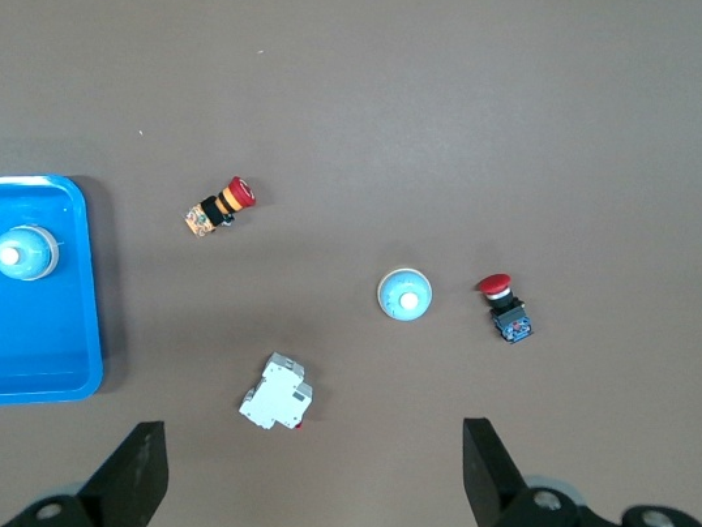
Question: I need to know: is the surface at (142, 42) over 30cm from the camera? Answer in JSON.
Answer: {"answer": true}

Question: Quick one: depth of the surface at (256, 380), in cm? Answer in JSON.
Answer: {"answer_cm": 63.0}

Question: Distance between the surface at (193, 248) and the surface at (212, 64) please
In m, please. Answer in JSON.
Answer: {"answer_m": 0.215}

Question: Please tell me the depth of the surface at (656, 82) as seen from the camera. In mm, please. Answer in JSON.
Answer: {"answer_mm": 592}

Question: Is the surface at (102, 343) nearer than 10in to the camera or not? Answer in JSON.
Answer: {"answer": false}

